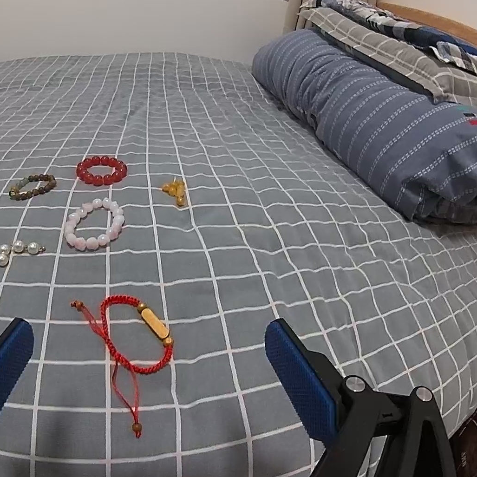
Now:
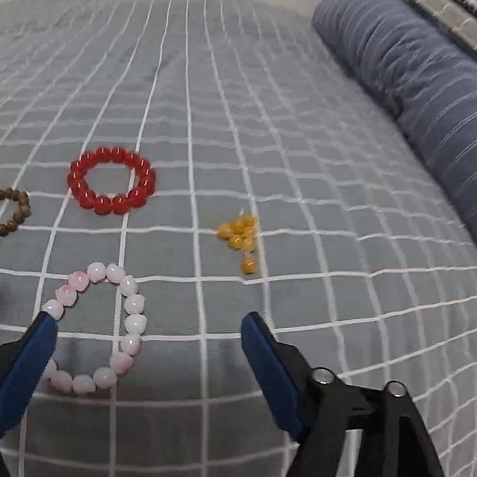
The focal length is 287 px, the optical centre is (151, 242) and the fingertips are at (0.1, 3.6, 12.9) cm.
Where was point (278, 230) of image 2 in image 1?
[198, 187]
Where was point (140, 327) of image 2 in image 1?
[121, 220]
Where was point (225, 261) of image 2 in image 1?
[166, 199]
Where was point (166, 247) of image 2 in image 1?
[134, 194]
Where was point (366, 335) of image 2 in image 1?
[264, 233]
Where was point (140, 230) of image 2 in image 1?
[119, 189]
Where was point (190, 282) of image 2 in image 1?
[147, 206]
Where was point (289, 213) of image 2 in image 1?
[209, 181]
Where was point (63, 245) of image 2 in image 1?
[77, 196]
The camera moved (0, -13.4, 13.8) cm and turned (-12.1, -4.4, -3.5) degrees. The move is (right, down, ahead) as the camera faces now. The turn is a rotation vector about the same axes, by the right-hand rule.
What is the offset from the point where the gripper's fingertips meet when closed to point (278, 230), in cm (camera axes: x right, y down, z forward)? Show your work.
In image 1: (198, 187)
Lens distortion: small
Without the rotation = (198, 187) rotated by (12.1, 4.4, 3.5) degrees = (230, 123)
Parallax in y = 123 - 230 = -107 px
Pixels from centre = 123 - 242 = -119 px
Depth = (focal length * move down - pixels from centre * move ahead) / parallax = (287 * (-13.4) - (-119) * 13.8) / (-107) = (-3845.8 - (-1642.2)) / (-107) = -2203.6 / (-107) = 20.6 cm
Right of the camera ≈ 9.9 cm
Down from the camera ≈ -1.0 cm
Offset = (right, down, depth) - fingertips = (9.9, -1.0, 20.6) - (0.1, 3.6, 12.9) = (9.8, -4.6, 7.7) cm
Between the fingers? no
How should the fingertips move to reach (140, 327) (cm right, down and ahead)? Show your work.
In image 1: (121, 220)
Lens distortion: small
Without the rotation = (121, 220) rotated by (12.1, 4.4, 3.5) degrees = (146, 156)
Parallax in y = 156 - 327 = -171 px
Pixels from centre = 156 - 242 = -86 px
Depth = (focal length * move down - pixels from centre * move ahead) / parallax = (287 * (-13.4) - (-86) * 13.8) / (-171) = (-3845.8 - (-1186.8)) / (-171) = -2659 / (-171) = 15.5 cm
Right of the camera ≈ -0.6 cm
Down from the camera ≈ 4.8 cm
Offset = (right, down, depth) - fingertips = (-0.6, 4.8, 15.5) - (0.1, 3.6, 12.9) = (-0.7, 1.2, 2.6) cm
Between the fingers? no
